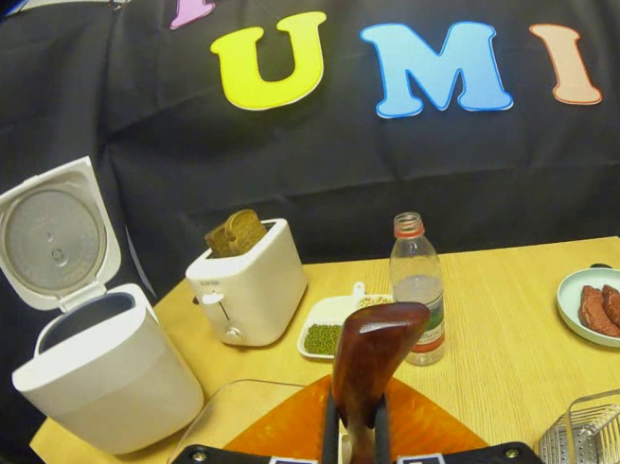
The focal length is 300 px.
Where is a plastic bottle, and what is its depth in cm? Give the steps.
Location: (417, 291)
Endpoints: (392, 290), (442, 285)
Span in the image = sqrt((442 - 392)^2 + (290 - 285)^2) = 50 px
True span ≈ 5.7 cm
Distance = focal length * true span / span in the image = 300 * 5.7 / 50 = 34.2 cm
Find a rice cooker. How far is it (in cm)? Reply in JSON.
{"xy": [108, 367], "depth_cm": 20.2}
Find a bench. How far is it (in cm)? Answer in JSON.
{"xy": [502, 375], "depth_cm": 32.7}
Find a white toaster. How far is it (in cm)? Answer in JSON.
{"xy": [248, 291], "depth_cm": 42.7}
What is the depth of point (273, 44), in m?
0.618
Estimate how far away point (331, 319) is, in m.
0.506
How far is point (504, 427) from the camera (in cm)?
25.1
